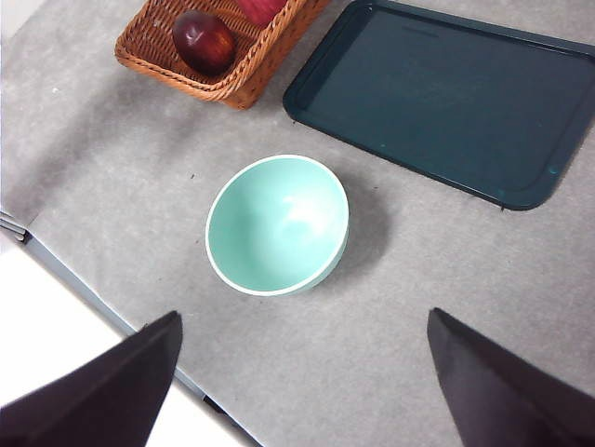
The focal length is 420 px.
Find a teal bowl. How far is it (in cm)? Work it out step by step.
Pixel: (277, 224)
Edge pixels: (205, 225), (349, 225)
Span in pixels = 349 − 205 = 144 px
Physical span ≈ 12.4 cm
Distance = focal length × physical span ÷ span in pixels = 420 × 12.4 ÷ 144 = 36.2 cm
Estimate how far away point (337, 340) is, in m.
0.334
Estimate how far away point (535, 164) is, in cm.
33.5
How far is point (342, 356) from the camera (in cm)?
32.8
